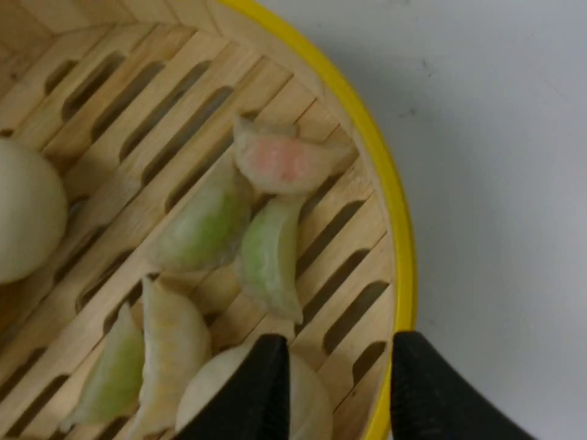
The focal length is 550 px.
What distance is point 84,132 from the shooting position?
0.22m

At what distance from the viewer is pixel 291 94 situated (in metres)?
0.21

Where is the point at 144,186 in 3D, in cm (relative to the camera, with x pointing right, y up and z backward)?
(-5.7, 1.3, -21.5)

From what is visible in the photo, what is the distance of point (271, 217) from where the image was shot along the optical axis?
0.19 metres

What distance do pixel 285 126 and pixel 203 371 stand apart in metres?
0.09

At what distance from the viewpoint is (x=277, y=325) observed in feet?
0.65

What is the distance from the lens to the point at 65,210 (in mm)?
201

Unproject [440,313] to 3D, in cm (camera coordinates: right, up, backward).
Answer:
(5.9, -3.8, -22.0)

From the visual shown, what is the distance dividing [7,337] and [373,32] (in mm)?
189

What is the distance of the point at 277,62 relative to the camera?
0.21m

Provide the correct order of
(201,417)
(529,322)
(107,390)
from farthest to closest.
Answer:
(529,322), (107,390), (201,417)

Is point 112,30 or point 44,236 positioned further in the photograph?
point 112,30

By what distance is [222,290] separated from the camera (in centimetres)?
20.2

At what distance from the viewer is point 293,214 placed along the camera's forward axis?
19.6 centimetres

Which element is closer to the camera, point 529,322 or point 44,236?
point 44,236

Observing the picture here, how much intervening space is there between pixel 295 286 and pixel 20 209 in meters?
0.09

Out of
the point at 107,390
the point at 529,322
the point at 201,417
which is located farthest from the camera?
the point at 529,322

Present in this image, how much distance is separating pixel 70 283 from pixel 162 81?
84mm

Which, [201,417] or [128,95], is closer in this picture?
[201,417]

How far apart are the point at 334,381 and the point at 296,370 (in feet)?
0.08

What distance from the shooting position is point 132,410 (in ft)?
0.63

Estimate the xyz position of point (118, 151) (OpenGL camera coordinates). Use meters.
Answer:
(-0.066, 0.026, -0.215)
